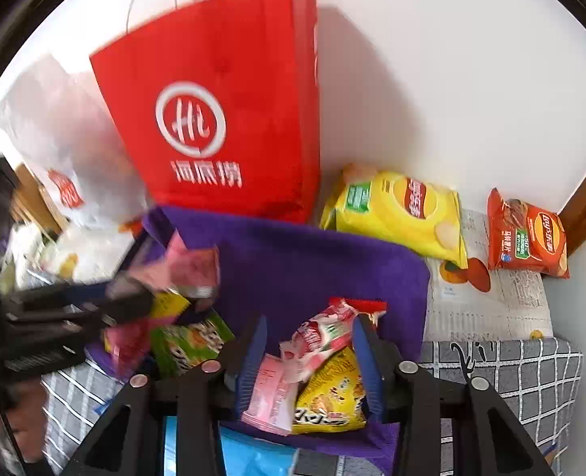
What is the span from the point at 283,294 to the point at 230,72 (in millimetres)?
214

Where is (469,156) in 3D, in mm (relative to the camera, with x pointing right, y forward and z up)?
(237, 262, 117)

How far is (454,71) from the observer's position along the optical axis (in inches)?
7.26

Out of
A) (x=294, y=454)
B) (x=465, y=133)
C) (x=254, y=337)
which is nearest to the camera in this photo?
(x=254, y=337)

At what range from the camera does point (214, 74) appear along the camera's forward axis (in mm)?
162

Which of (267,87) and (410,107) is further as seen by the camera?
(410,107)

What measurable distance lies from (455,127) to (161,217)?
1.306 ft

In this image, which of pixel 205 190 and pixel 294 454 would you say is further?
pixel 205 190

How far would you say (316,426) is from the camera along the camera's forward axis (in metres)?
0.146

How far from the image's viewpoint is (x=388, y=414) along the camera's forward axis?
59 mm

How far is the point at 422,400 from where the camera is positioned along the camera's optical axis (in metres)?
0.055

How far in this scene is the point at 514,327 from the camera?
0.197 m

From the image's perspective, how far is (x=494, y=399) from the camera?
47mm

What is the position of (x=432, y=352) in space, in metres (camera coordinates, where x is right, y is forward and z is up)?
(0.135, 0.195, -0.110)

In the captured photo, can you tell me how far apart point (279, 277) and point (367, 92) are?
23.5cm

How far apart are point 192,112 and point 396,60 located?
0.217m

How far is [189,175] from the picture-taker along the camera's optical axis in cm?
26.6

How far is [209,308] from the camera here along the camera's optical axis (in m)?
0.228

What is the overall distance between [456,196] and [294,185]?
23.7 cm

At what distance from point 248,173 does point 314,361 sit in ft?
0.603

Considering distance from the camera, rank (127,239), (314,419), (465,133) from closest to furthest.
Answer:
(314,419) → (465,133) → (127,239)

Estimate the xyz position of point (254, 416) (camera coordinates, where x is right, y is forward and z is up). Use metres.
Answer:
(-0.033, 0.154, -0.136)
